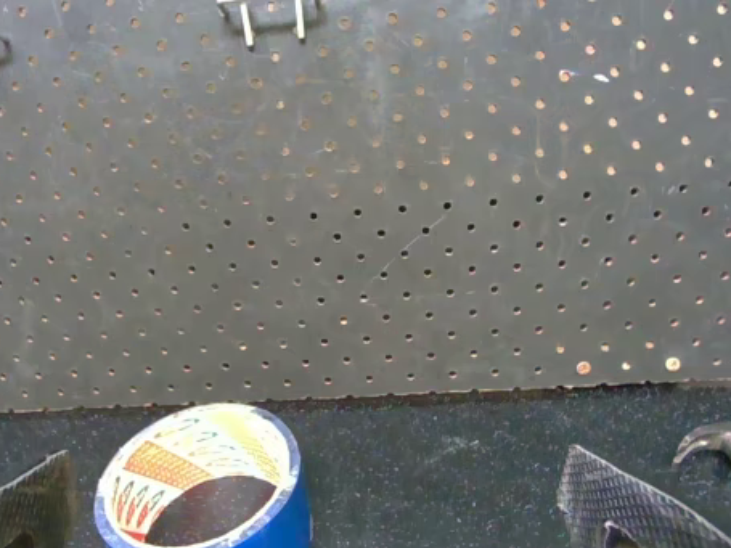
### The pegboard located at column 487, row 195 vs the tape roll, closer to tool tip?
the tape roll

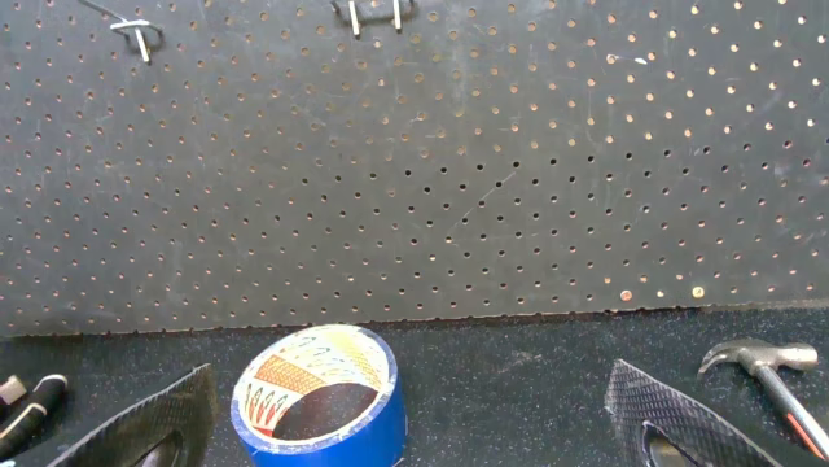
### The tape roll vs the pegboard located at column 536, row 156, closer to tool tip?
the tape roll

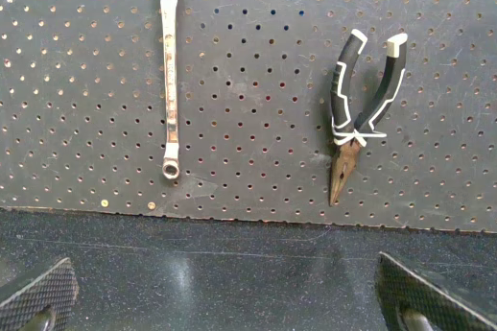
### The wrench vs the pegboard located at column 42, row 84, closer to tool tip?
the wrench

